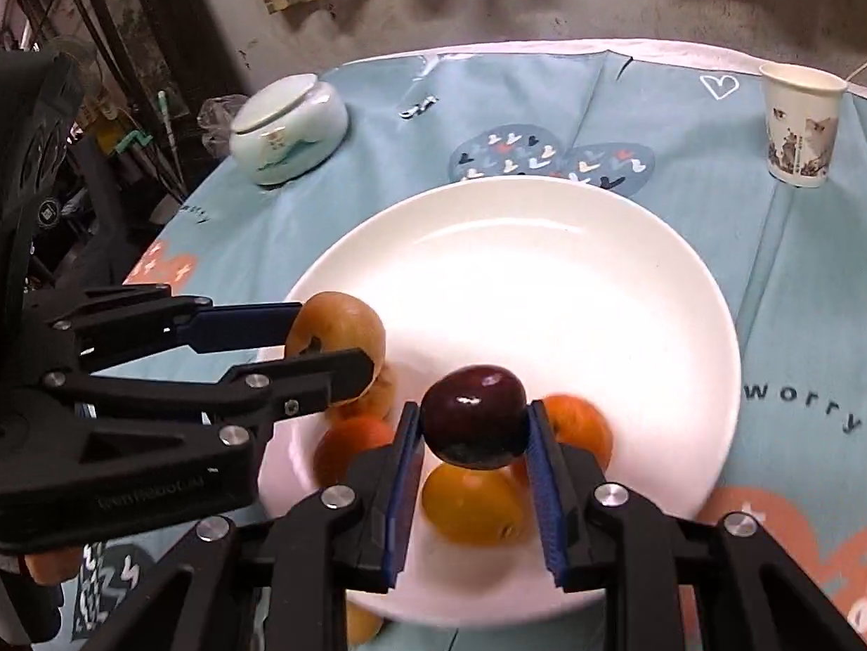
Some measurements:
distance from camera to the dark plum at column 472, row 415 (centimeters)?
I'd say 10.4 centimeters.
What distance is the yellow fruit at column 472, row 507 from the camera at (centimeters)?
Estimated at 15.1 centimeters.
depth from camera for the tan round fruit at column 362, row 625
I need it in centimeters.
Looks like 14.0 centimeters.
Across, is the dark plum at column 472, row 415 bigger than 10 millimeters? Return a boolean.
true
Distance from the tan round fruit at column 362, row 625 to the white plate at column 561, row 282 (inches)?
It comes to 8.1 inches.
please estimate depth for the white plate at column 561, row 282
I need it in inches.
Roughly 9.7 inches.
